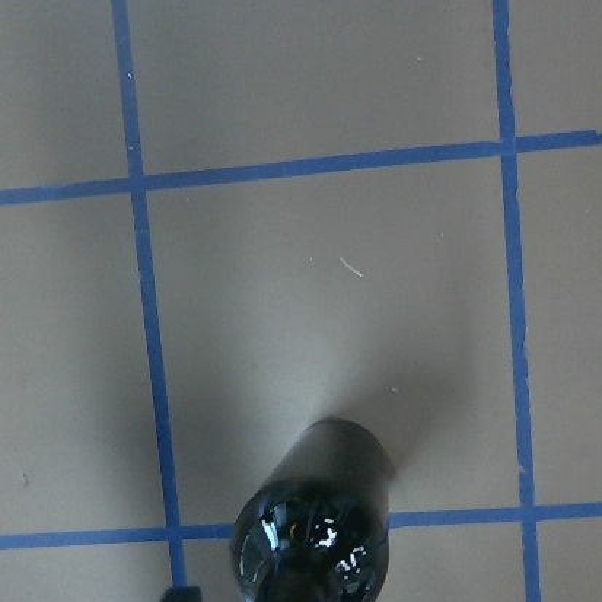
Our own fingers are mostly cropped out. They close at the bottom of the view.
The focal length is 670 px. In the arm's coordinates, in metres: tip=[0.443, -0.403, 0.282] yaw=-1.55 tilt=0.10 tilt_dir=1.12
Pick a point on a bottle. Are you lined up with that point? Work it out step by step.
Bottle: pixel (309, 545)
Spot straight below the gripper: (412, 418)
Offset right in the picture ≈ -0.042 m
Offset up in the picture ≈ -0.027 m
Picture right, in the arm's axes = (cos(yaw), sin(yaw)) = (cos(-1.55), sin(-1.55)) = (0.021, -1.000)
Picture up, in the arm's axes = (-sin(yaw), cos(yaw)) = (1.000, 0.021)
Move = offset right × picture right + offset up × picture up = -0.042 × (0.021, -1.000) + (-0.027) × (1.000, 0.021) = (-0.028, 0.041) m
Target = tip + move = (0.443, -0.403) + (-0.028, 0.041) = (0.415, -0.362) m
Length of the move = √((-0.028)² + 0.041²) = 0.050 m
Lined up (within 0.02 m)? 0.050 ≥ 0.02, so no
